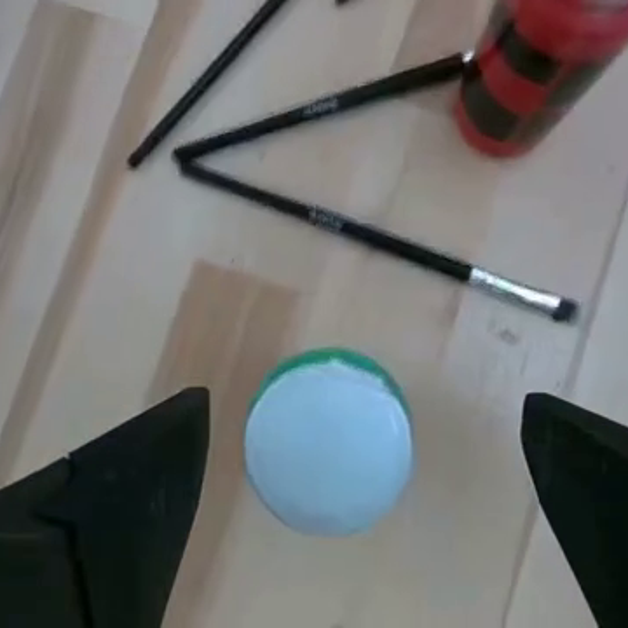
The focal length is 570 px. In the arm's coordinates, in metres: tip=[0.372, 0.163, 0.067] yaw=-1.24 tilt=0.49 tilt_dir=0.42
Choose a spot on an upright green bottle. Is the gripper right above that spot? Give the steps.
Upright green bottle: pixel (328, 438)
Spot straight below the gripper: (371, 412)
Offset right in the picture ≈ -0.008 m
Offset up in the picture ≈ -0.004 m
Picture right, in the arm's axes = (cos(yaw), sin(yaw)) = (cos(-1.24), sin(-1.24)) = (0.325, -0.946)
Picture up, in the arm's axes = (-sin(yaw), cos(yaw)) = (0.946, 0.325)
Move = offset right × picture right + offset up × picture up = -0.008 × (0.325, -0.946) + (-0.004) × (0.946, 0.325) = (-0.006, 0.006) m
New position = tip + move = (0.372, 0.163) + (-0.006, 0.006) = (0.366, 0.169) m
Length of the move = √((-0.006)² + 0.006²) = 0.008 m
Lined up (within 0.02 m)? 0.008 < 0.02, so yes
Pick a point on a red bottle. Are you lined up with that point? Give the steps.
Red bottle: pixel (543, 70)
Spot straight below the gripper: (371, 412)
Offset right in the picture ≈ 0.044 m
Offset up in the picture ≈ 0.083 m
Picture right, in the arm's axes = (cos(yaw), sin(yaw)) = (cos(-1.24), sin(-1.24)) = (0.325, -0.946)
Picture up, in the arm's axes = (-sin(yaw), cos(yaw)) = (0.946, 0.325)
Move = offset right × picture right + offset up × picture up = 0.044 × (0.325, -0.946) + 0.083 × (0.946, 0.325) = (0.093, -0.015) m
New position = tip + move = (0.372, 0.163) + (0.093, -0.015) = (0.465, 0.148) m
Length of the move = √(0.093² + (-0.015)²) = 0.094 m
Lined up (within 0.02 m)? 0.094 ≥ 0.02, so no
